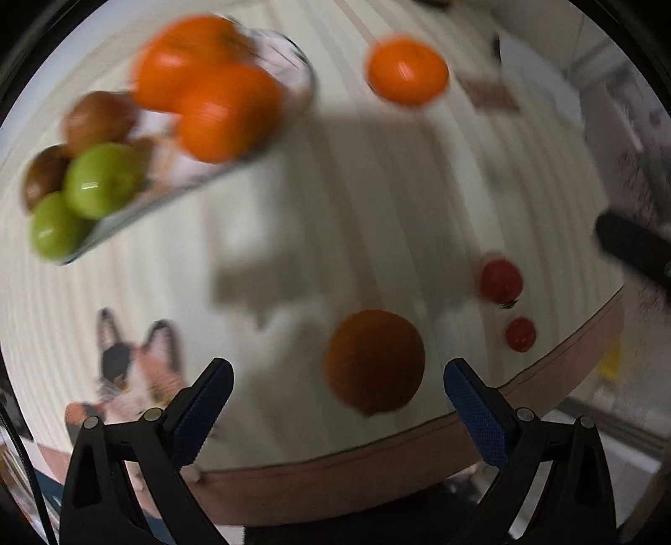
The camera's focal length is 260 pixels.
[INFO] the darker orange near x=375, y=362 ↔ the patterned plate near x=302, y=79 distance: 8 inches.
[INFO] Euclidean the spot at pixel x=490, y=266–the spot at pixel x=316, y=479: 8 inches.
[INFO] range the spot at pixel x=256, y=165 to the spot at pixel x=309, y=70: 4 inches.
